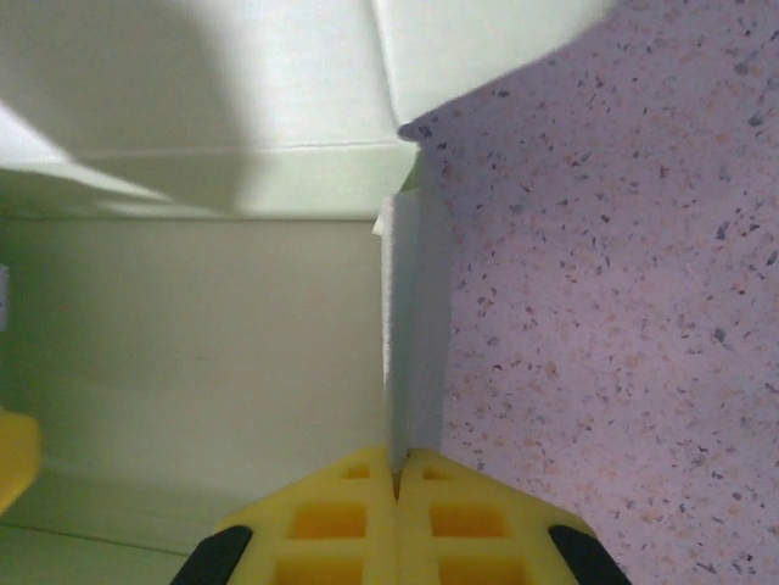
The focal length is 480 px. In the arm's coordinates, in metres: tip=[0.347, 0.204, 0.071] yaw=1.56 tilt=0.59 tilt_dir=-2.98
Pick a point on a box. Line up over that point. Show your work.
Box: at (214, 316)
Going straight down, the gripper lands at: (419, 428)
Error right in the picture ≈ -0.055 m
Error up in the picture ≈ 0.035 m
Picture right, in the arm's axes = (cos(yaw), sin(yaw)) = (cos(1.56), sin(1.56)) = (0.011, 1.000)
Picture up, in the arm's axes = (-sin(yaw), cos(yaw)) = (-1.000, 0.011)
Move = error right × picture right + error up × picture up = -0.055 × (0.011, 1.000) + 0.035 × (-1.000, 0.011) = (-0.036, -0.055) m
Goal = tip + move = (0.347, 0.204) + (-0.036, -0.055) = (0.311, 0.149) m
Length of the move = √((-0.036)² + (-0.055)²) = 0.066 m
Lined up before moving (within 0.02 m)? 0.066 ≥ 0.02, so no
